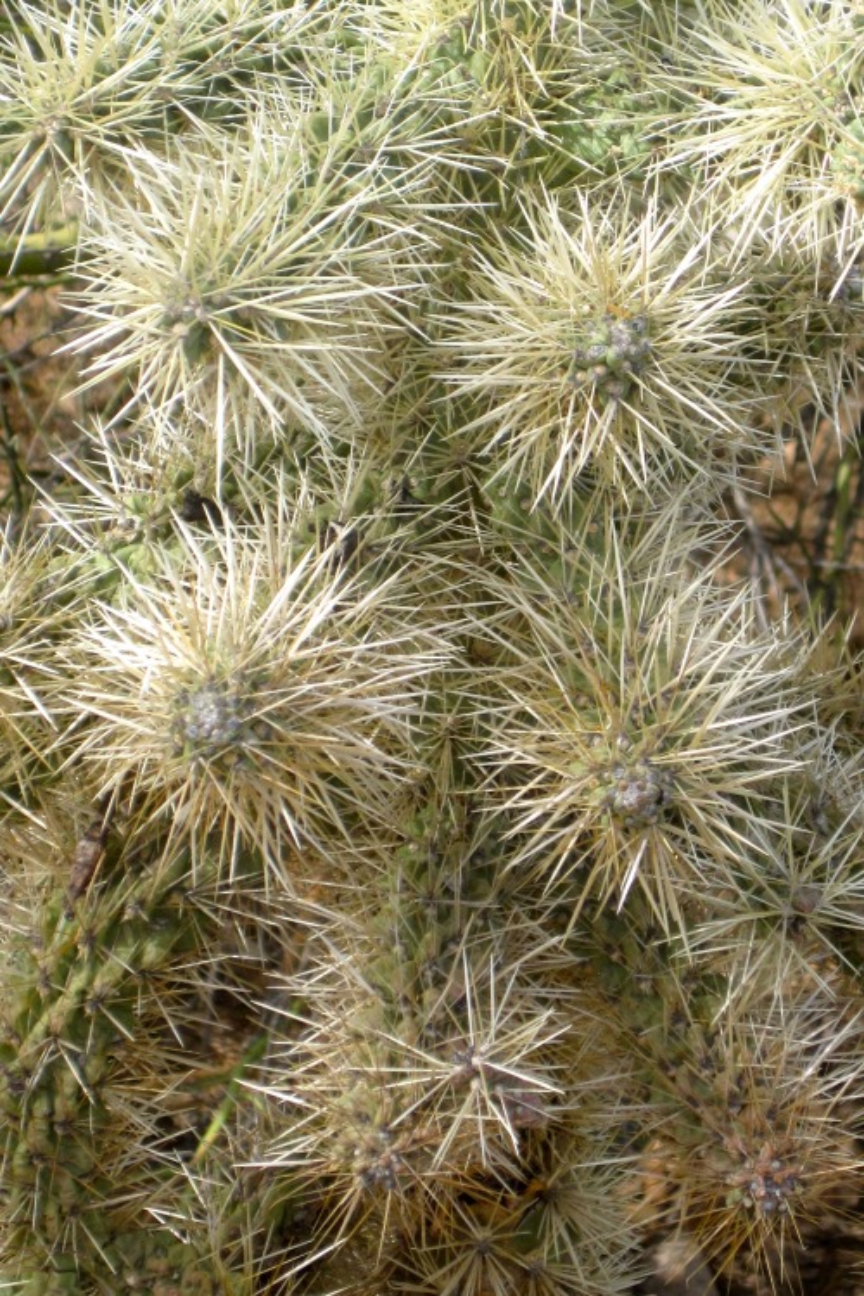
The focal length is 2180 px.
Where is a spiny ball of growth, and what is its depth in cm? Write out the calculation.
Position in the image: (633, 716)
Edge pixels: (609, 526), (664, 927)
Size in the image = sqrt((664 - 609)^2 + (927 - 526)^2) = 405 px
True size ≈ 9.5 cm
Distance = focal length * true size / size in the image = 2180 * 9.5 / 405 = 51.1 cm
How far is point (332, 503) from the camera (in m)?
0.54
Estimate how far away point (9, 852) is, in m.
0.57
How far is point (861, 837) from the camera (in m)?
0.55
